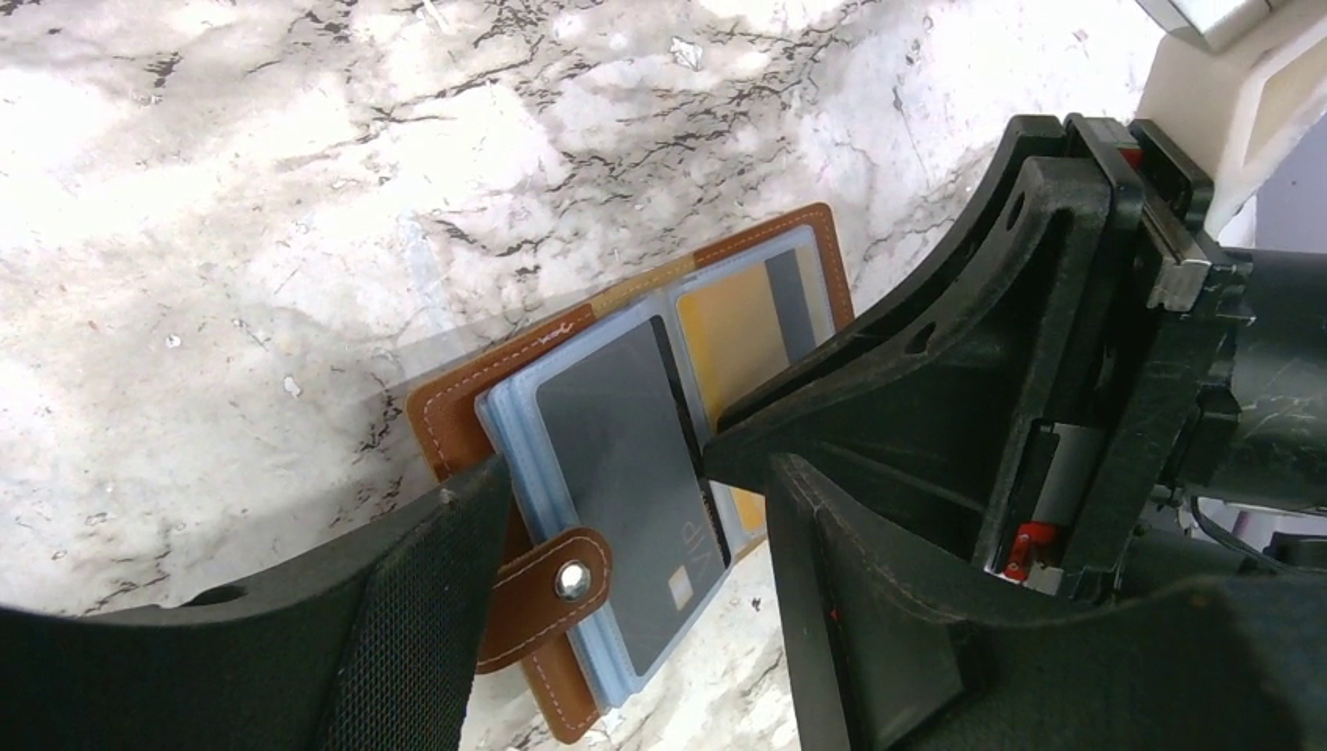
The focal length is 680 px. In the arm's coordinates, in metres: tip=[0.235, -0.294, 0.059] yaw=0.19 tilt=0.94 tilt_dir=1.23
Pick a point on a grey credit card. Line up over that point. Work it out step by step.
Grey credit card: at (611, 402)
Going straight down, the gripper lands at: (579, 449)
Offset right in the image ≈ 0.011 m
Offset up in the image ≈ 0.011 m
Image right, in the arm's axes = (cos(yaw), sin(yaw)) = (cos(0.19), sin(0.19)) = (0.982, 0.189)
Image up, in the arm's axes = (-sin(yaw), cos(yaw)) = (-0.189, 0.982)
Move = offset right × image right + offset up × image up = 0.011 × (0.982, 0.189) + 0.011 × (-0.189, 0.982) = (0.009, 0.013) m
New position = tip + move = (0.235, -0.294) + (0.009, 0.013) = (0.244, -0.281) m
Length of the move = √(0.009² + 0.013²) = 0.016 m
Lined up already (within 0.02 m)? 0.016 < 0.02, so yes
